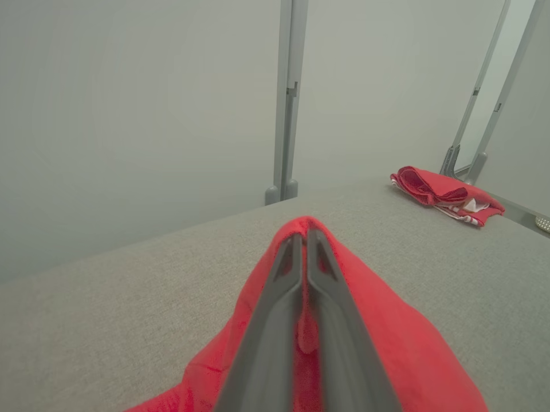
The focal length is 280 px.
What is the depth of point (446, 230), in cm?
40.7
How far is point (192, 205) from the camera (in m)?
0.639
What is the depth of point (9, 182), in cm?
41.4
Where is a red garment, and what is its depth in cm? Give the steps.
Location: (435, 189)
Edges: (395, 173), (496, 214)
Apparent size = √((496 − 395)² + (214 − 173)²) = 109 px
Physical size ≈ 18.2 cm
Depth = focal length × physical size ÷ apparent size = 280 × 18.2 ÷ 109 = 46.8 cm
